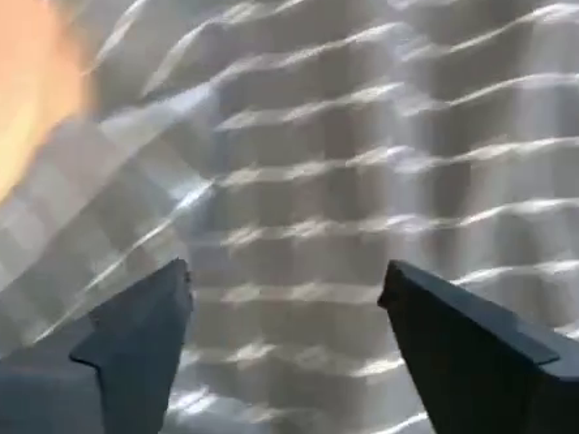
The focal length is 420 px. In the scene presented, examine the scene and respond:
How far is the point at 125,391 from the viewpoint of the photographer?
65mm

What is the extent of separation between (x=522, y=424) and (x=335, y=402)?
154mm

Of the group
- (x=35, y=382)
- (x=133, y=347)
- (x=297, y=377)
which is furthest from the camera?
(x=297, y=377)

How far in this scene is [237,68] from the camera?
22.5cm

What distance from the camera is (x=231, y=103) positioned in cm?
22.3

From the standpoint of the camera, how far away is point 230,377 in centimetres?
20.9

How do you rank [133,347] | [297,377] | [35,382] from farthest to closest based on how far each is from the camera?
[297,377], [133,347], [35,382]

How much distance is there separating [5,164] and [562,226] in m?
0.29

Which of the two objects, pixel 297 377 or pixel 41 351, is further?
pixel 297 377

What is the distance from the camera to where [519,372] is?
0.06 metres

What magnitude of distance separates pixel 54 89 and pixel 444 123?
0.21 meters

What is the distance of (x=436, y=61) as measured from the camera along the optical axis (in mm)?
226

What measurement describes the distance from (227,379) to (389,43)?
7.52 inches

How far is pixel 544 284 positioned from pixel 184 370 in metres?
0.18

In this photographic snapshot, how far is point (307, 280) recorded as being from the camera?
0.21 m

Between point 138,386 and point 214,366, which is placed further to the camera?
point 214,366

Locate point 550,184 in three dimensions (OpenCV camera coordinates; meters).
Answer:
(0.129, -0.016, 0.216)

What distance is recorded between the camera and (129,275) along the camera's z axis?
21.4 cm

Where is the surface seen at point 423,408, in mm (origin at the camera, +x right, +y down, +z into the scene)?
(63, 91, 204)

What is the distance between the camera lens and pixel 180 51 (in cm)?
22.6

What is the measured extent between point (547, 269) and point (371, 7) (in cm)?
15.9

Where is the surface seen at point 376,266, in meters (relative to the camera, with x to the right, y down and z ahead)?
(0.042, 0.024, 0.211)

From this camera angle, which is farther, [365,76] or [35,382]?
[365,76]
